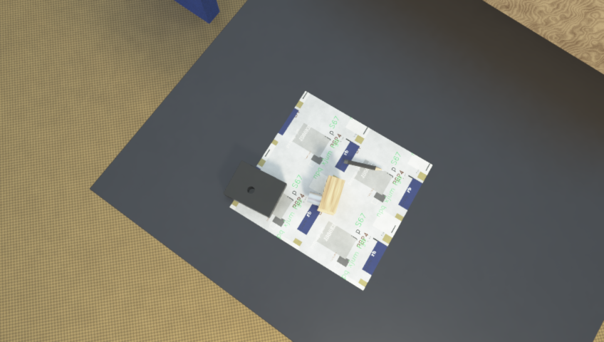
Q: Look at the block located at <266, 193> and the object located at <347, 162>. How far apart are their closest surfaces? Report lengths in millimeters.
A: 152 mm
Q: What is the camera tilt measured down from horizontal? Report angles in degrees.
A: 78 degrees
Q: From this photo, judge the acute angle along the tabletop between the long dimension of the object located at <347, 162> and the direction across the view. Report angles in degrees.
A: 13 degrees
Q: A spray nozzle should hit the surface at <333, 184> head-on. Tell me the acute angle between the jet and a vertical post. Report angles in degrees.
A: 0 degrees
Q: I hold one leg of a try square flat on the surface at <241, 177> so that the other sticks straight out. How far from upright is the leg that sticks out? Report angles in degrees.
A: 0 degrees
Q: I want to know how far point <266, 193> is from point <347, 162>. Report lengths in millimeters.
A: 217 mm
